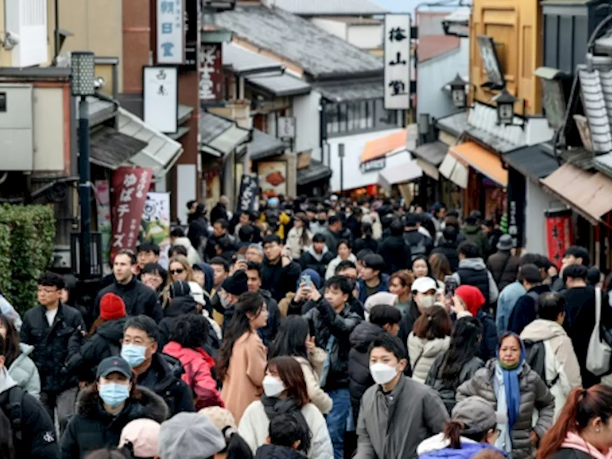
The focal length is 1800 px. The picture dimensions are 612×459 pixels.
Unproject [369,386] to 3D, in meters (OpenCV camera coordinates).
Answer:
(0.46, 1.14, 13.08)

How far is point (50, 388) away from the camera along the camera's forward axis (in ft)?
45.2

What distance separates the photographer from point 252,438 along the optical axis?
35.1ft

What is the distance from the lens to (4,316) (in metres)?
11.5

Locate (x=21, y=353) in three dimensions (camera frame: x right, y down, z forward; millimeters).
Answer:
(-1782, 777, 11260)

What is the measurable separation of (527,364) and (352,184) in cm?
6265

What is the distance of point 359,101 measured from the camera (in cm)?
7721

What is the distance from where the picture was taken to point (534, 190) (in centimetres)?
3466

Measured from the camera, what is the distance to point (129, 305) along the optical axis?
50.4 ft

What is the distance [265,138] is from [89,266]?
37710 mm

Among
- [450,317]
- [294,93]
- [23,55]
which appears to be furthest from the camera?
[294,93]

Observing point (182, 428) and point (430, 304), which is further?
point (430, 304)

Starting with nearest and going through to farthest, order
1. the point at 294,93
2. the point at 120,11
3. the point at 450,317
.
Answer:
1. the point at 450,317
2. the point at 120,11
3. the point at 294,93

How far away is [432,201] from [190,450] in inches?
2033

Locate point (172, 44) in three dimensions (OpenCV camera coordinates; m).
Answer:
(-2.63, -3.64, 35.51)

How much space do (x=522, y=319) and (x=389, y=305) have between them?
255 cm

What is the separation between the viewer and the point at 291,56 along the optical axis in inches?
2832

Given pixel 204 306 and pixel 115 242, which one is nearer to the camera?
pixel 204 306

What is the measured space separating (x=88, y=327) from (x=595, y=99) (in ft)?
35.8

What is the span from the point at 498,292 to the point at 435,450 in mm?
10101

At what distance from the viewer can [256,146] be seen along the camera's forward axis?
5746cm

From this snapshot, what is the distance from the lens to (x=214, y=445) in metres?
8.34
